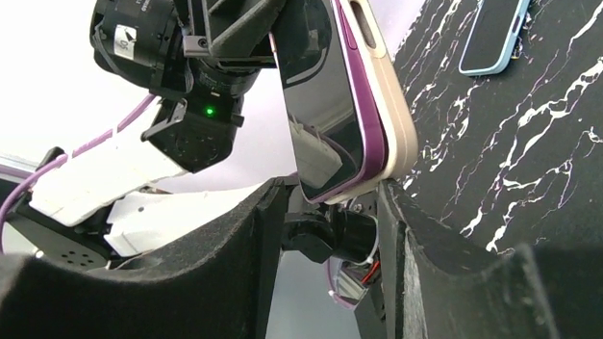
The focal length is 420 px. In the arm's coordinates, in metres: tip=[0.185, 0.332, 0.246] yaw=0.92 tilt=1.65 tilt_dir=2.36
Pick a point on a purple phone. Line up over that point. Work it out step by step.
Purple phone: at (337, 131)
Spot straight below the gripper: (341, 192)
Gap right in the image ≈ 0.013 m
Gap up in the image ≈ 0.015 m
Image right, in the arm's axes = (cos(yaw), sin(yaw)) = (cos(0.92), sin(0.92)) = (0.606, 0.796)
Image up, in the arm's axes = (-sin(yaw), cos(yaw)) = (-0.796, 0.606)
Move = gap right × image right + gap up × image up = 0.013 × (0.606, 0.796) + 0.015 × (-0.796, 0.606) = (-0.004, 0.019) m
Target = tip + move = (0.185, 0.332) + (-0.004, 0.019) = (0.181, 0.351) m
Distance to move = √((-0.004)² + 0.019²) = 0.019 m
Lined up before moving (within 0.02 m)? 0.019 < 0.02, so yes
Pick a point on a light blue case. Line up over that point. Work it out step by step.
Light blue case: at (498, 66)
Spot straight below the gripper: (341, 192)
Gap right in the image ≈ -0.017 m, after correcting for the viewing angle (in raw pixels, the point is right of the landing spot)
Gap up in the image ≈ 0.278 m
Image right, in the arm's axes = (cos(yaw), sin(yaw)) = (cos(0.92), sin(0.92)) = (0.606, 0.796)
Image up, in the arm's axes = (-sin(yaw), cos(yaw)) = (-0.796, 0.606)
Move = gap right × image right + gap up × image up = -0.017 × (0.606, 0.796) + 0.278 × (-0.796, 0.606) = (-0.232, 0.155) m
Target = tip + move = (0.185, 0.332) + (-0.232, 0.155) = (-0.047, 0.487) m
Distance to move = √((-0.232)² + 0.155²) = 0.279 m
Lined up before moving (within 0.02 m)? 0.279 ≥ 0.02, so no
